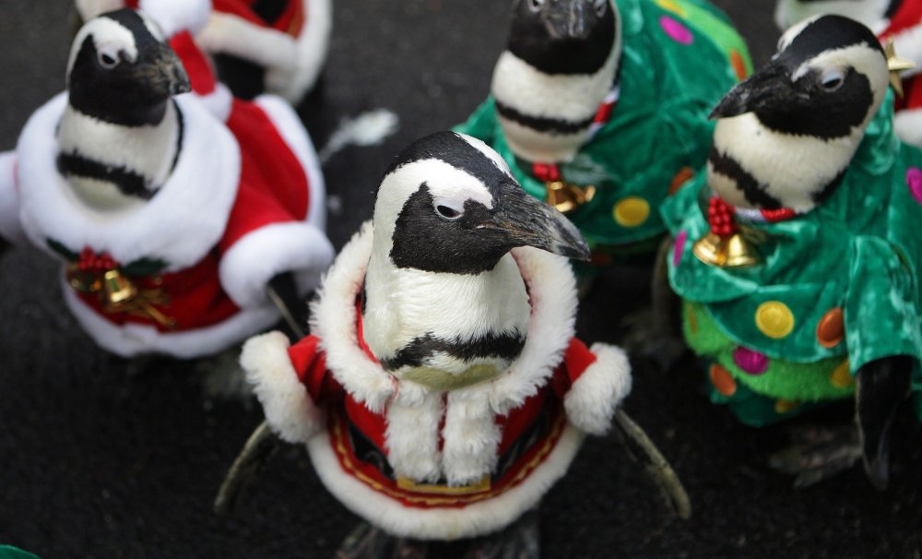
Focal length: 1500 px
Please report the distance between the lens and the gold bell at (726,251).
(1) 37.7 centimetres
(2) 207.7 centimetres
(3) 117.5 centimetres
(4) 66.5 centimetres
3
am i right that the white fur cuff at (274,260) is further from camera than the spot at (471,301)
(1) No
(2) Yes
2
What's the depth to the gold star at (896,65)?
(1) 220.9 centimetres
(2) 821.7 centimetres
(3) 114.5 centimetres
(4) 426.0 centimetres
3
